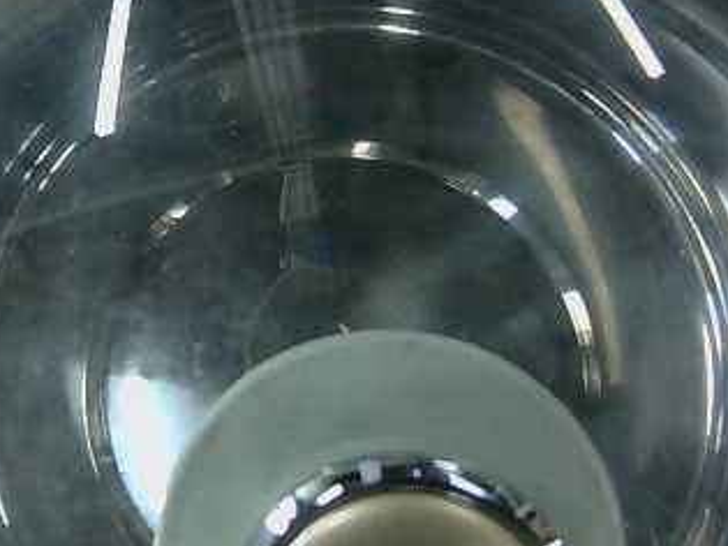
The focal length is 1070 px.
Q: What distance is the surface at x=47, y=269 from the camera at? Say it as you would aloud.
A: two hundred fifty-one millimetres
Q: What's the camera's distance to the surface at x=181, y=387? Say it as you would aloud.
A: two hundred seventy-four millimetres
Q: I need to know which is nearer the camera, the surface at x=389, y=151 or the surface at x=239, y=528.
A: the surface at x=239, y=528
